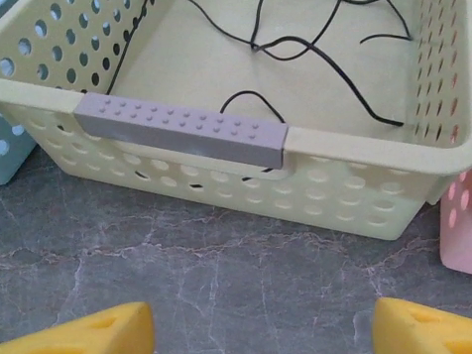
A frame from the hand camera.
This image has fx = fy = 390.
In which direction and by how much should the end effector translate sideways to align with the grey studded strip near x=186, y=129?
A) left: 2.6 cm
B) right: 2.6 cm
A
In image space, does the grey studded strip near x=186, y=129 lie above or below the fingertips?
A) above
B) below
A
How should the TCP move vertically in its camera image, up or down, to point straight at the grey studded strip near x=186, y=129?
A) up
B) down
A
